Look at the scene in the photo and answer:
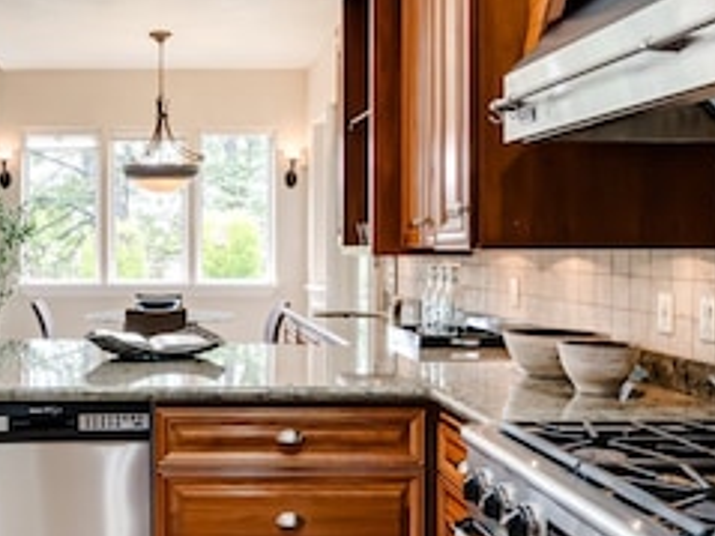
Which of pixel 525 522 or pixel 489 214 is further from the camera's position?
pixel 489 214

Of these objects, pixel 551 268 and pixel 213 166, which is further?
pixel 213 166

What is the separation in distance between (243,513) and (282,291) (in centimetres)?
634

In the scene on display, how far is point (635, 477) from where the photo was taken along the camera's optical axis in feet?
5.36

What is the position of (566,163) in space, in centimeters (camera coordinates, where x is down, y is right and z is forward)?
(-24, 47, 242)

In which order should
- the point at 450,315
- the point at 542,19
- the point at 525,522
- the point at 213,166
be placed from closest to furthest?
the point at 525,522 < the point at 542,19 < the point at 450,315 < the point at 213,166

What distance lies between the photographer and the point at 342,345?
3798 mm

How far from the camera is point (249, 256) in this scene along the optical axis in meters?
8.90

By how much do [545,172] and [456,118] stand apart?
298mm

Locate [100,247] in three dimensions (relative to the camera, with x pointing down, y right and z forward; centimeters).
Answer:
(-19, -234, 861)

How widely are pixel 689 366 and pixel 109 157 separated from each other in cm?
687

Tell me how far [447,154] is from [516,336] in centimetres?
55

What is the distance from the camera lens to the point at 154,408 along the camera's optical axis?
2.56 meters

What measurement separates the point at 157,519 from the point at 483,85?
1.38m

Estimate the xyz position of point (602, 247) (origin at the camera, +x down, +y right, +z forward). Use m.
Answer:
(-0.05, 0.56, 2.46)

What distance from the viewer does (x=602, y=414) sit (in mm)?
2277

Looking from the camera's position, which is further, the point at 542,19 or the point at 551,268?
the point at 551,268

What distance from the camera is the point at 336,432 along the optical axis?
8.60 ft

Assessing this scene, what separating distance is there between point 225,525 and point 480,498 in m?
0.87

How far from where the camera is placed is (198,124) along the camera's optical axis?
28.7 ft

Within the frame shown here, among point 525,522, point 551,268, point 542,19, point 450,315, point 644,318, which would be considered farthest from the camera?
point 450,315

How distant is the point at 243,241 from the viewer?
889cm

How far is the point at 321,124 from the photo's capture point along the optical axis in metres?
8.12
